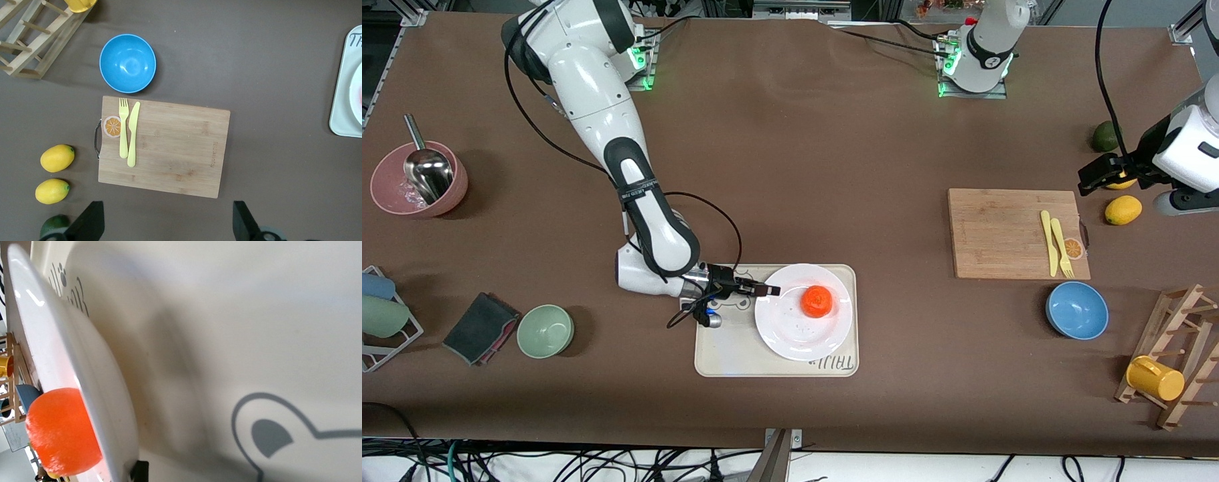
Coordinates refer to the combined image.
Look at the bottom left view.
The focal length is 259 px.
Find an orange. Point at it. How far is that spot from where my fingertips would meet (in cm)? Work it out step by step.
Where the fingertips would meet: pixel (133, 477), depth ≈ 16.4 cm
Orange: pixel (62, 432), depth ≈ 18.1 cm
Forward = object depth - fingertip depth = 18.1 - 16.4 = 1.7 cm
Right of the fingertips ≈ -5.1 cm
Down from the fingertips ≈ -2.5 cm
Straight-line distance = sqrt(forward^2 + right^2 + down^2) = sqrt(1.7^2 + (-5.1)^2 + (-2.5)^2) = 5.9 cm
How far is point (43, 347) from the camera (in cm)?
25.7
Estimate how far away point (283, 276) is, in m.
0.069
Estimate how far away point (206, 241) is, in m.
0.087
